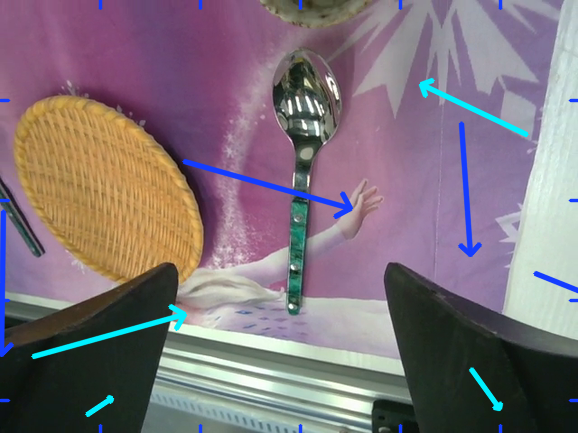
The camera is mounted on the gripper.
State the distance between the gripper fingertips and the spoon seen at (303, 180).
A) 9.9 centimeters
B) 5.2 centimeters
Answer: A)
